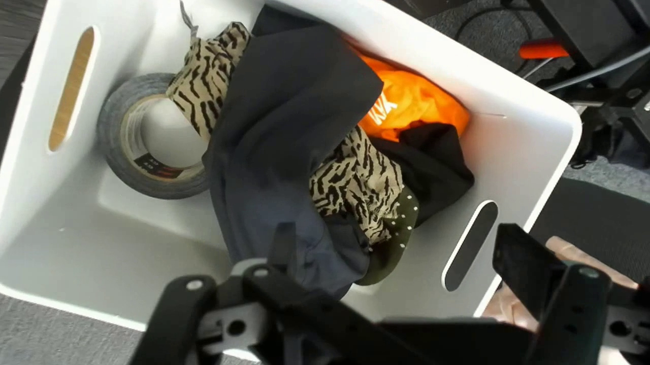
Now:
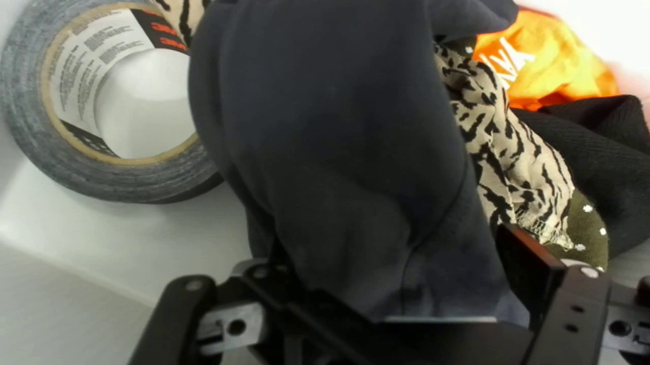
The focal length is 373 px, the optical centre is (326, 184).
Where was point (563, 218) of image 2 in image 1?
[394, 203]
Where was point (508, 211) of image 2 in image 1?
[363, 203]
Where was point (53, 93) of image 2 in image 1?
[126, 146]
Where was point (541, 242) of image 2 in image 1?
[378, 218]
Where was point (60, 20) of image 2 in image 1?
[124, 107]
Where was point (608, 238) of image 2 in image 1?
[418, 211]
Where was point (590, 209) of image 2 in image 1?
[411, 197]
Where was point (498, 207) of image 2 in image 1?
[358, 201]
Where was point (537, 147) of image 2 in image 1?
[384, 167]
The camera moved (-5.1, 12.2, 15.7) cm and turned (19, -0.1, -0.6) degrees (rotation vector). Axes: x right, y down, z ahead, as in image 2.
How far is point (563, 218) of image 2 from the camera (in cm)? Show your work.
In image 1: (394, 203)
Lens distortion: small
With the camera's turn undone = (394, 203) rotated by (-19, 0.1, 0.6) degrees = (399, 335)
Shift in x = 399 - 563 = -164 px
Pixels from centre = 399 - 326 = 73 px
Depth = (focal length × move right - pixels from centre × move ahead) / shift = (373 × (-5.1) - 73 × 15.7) / (-164) = (-1902.3 - 1146.1) / (-164) = -3048.4 / (-164) = 18.6 cm
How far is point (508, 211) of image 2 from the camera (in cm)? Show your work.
In image 1: (363, 203)
Lens distortion: small
With the camera's turn undone = (363, 203) rotated by (-19, 0.1, 0.6) degrees = (366, 335)
Shift in x = 366 - 508 = -142 px
Pixels from centre = 366 - 326 = 40 px
Depth = (focal length × move right - pixels from centre × move ahead) / shift = (373 × (-5.1) - 40 × 15.7) / (-142) = (-1902.3 - 628) / (-142) = -2530.3 / (-142) = 17.8 cm
